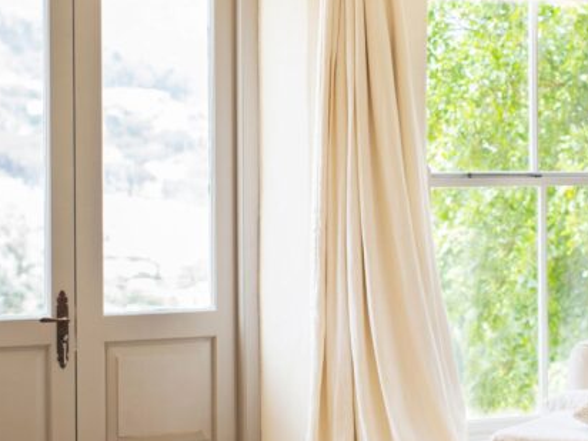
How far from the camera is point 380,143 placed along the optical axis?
482 cm

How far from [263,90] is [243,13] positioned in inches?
10.3

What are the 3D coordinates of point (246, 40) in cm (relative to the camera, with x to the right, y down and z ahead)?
(-16, -59, 510)

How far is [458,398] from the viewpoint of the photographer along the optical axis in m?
4.95

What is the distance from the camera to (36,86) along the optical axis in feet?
16.0

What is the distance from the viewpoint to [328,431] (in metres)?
4.87

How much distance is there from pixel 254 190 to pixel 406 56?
0.68 m

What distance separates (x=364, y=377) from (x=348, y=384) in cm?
6

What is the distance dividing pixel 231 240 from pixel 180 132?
394mm

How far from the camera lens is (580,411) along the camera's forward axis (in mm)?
4126

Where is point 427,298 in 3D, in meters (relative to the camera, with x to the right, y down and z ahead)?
(0.42, 0.25, 4.89)

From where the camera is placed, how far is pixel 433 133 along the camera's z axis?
5.33 m

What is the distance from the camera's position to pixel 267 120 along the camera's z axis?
5.08m

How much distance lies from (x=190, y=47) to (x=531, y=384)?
67.2 inches

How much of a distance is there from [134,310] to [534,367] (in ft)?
4.83

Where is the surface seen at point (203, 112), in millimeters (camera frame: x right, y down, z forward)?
(-295, -354, 5087)

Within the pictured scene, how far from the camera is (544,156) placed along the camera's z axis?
5.49 meters

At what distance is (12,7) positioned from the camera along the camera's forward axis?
4841mm
